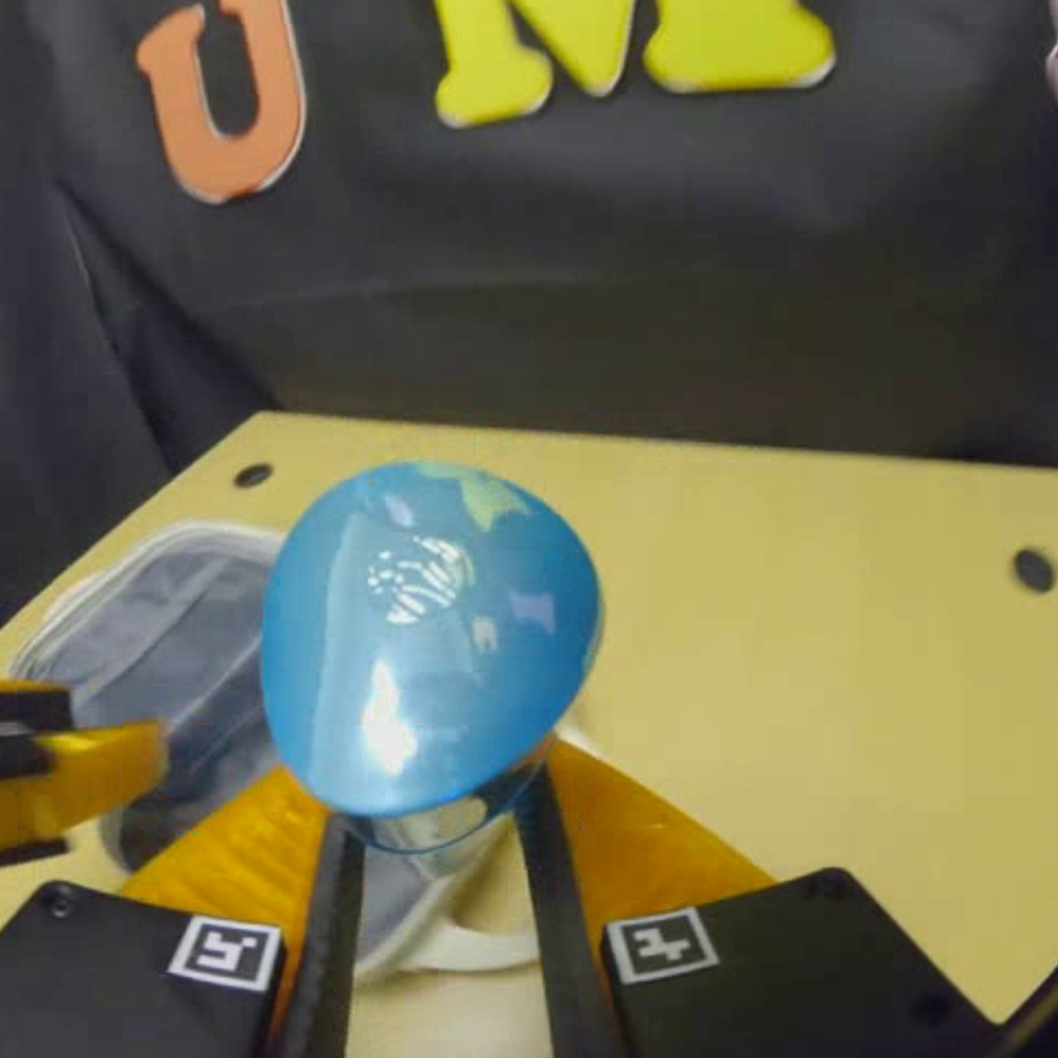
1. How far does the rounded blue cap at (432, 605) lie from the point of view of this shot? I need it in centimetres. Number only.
8.8
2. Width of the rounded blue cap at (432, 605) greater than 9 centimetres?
no
